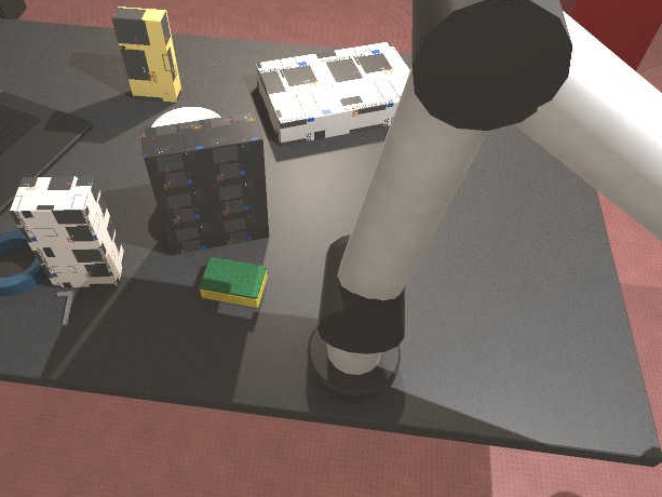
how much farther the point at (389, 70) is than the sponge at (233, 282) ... 30cm
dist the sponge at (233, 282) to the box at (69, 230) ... 24cm
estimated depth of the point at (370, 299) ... 61cm
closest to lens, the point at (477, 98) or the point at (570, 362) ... The point at (477, 98)
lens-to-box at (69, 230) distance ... 76cm
